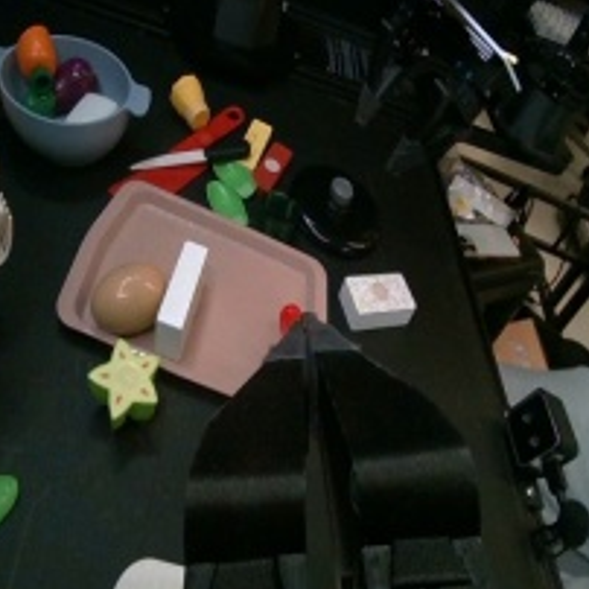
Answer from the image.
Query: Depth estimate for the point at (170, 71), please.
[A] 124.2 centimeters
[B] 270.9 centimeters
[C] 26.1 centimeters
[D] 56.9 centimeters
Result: D
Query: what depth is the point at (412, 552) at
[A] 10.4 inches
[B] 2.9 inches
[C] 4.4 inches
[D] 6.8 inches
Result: B
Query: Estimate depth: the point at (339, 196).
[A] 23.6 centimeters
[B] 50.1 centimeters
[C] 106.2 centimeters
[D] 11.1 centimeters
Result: B
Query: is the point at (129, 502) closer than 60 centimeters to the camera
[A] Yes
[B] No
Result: A
